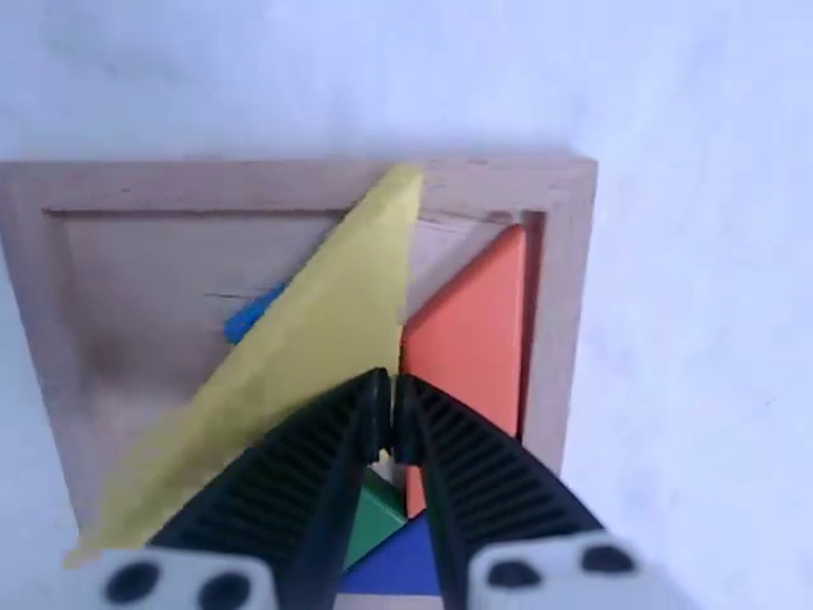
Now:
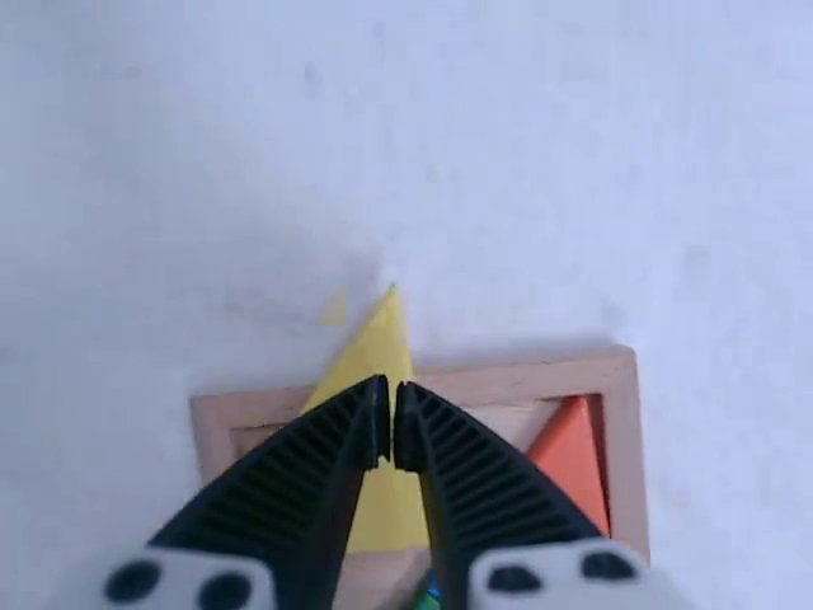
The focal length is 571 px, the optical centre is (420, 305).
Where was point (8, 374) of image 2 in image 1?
out of view
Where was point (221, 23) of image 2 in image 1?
out of view
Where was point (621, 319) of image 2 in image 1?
[589, 119]
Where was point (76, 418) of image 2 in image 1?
out of view
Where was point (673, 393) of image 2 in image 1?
[634, 226]
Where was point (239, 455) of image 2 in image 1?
[66, 248]
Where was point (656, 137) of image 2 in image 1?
out of view
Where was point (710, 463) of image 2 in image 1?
[659, 316]
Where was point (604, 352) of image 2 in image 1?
[558, 160]
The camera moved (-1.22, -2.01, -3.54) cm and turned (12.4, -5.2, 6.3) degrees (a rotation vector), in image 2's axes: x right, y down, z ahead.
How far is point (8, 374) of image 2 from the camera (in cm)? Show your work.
In image 1: out of view, so can't triangulate
Depth ≈ 16.3 cm
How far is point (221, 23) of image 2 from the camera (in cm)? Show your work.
In image 1: out of view, so can't triangulate
Depth ≈ 14.3 cm
